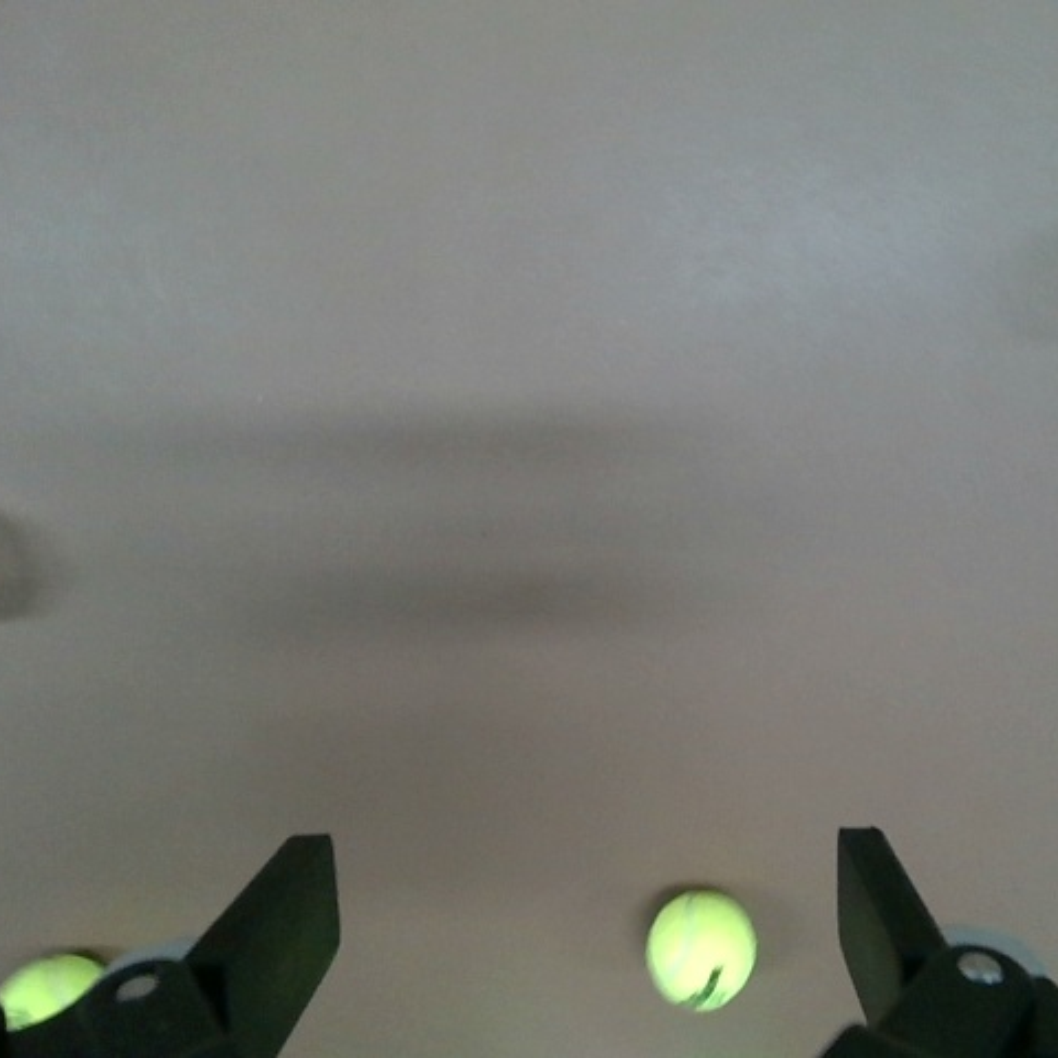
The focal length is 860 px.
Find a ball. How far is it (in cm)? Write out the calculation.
Location: (704, 951)
Endpoints: (649, 932), (754, 967)
Size in the image = √((754 - 649)² + (967 - 932)²) = 111 px
Physical size ≈ 6.8 cm
Distance = focal length · physical size / size in the image = 860 · 6.8 / 111 = 52.7 cm
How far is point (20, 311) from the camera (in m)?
0.499
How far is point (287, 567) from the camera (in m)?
0.532
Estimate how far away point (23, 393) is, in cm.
51.1
